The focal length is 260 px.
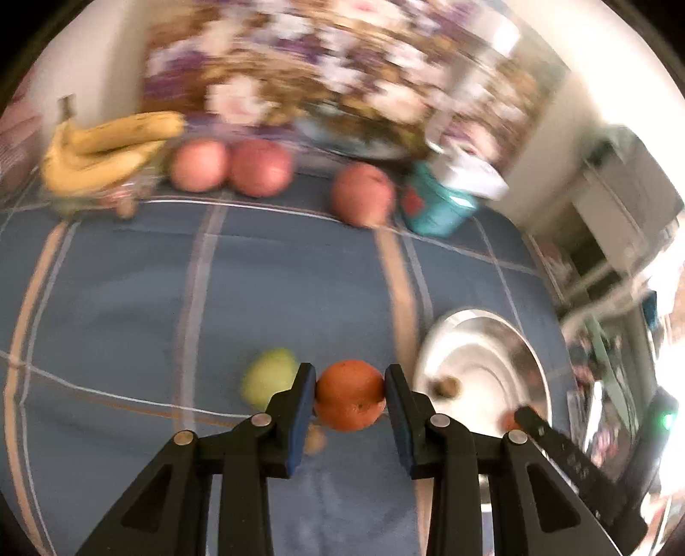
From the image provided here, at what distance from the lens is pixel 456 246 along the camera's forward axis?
0.386 metres

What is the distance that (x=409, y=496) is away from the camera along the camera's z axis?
185 millimetres

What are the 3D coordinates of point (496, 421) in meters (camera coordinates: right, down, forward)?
(0.182, 0.147, 0.258)

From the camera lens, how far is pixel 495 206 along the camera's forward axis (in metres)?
0.527

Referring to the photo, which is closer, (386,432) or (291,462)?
(291,462)

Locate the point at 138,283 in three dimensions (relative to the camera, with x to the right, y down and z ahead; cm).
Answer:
(-19.5, -1.5, 18.9)

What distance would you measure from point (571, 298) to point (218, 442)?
696 millimetres

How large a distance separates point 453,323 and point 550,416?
0.209 meters

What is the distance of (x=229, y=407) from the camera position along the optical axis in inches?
6.99

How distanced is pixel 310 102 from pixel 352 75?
0.209ft

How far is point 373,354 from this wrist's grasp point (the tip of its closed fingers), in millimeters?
117

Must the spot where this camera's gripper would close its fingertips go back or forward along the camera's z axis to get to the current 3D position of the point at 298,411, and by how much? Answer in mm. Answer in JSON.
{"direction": "back", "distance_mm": 49}

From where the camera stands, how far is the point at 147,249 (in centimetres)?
20.7

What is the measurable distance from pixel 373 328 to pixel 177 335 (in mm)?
182

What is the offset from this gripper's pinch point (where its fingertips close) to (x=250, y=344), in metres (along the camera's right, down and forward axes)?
(-0.080, 0.003, 0.077)

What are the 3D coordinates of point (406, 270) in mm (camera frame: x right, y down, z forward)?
(71, -36, 309)

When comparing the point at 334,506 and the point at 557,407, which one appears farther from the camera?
the point at 557,407

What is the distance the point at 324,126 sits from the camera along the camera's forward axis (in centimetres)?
29.1

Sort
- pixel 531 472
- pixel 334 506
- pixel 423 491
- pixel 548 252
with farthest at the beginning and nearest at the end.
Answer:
pixel 548 252 → pixel 423 491 → pixel 334 506 → pixel 531 472

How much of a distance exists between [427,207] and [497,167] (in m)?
0.187

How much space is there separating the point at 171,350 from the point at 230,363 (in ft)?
0.173

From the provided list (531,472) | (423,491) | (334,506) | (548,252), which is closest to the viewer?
(531,472)

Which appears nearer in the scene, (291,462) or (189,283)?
(291,462)

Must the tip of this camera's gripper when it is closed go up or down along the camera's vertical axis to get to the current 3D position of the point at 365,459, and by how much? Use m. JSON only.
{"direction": "down", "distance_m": 0.100}

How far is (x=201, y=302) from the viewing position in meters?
0.208

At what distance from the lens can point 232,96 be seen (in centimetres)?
23.0

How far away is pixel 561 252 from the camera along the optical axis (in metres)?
0.530
